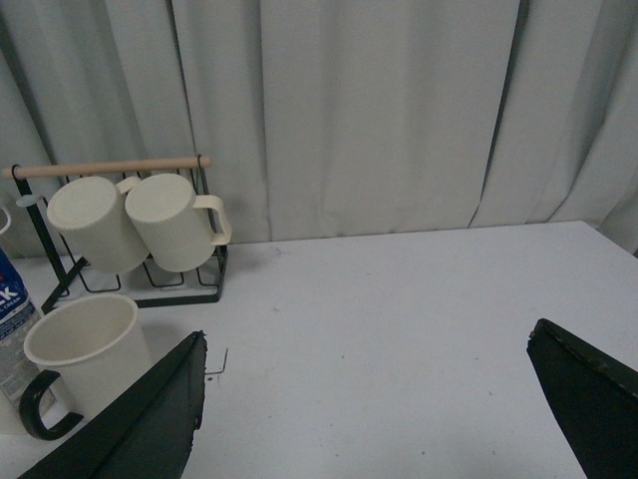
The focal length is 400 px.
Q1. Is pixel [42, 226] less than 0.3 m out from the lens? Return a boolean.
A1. False

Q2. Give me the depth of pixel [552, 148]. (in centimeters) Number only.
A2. 59.0

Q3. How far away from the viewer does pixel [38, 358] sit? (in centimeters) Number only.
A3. 32.5

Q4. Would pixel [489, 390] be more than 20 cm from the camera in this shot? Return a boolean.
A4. True

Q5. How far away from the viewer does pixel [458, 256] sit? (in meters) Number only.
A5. 0.616

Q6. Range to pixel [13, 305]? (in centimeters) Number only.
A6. 32.9

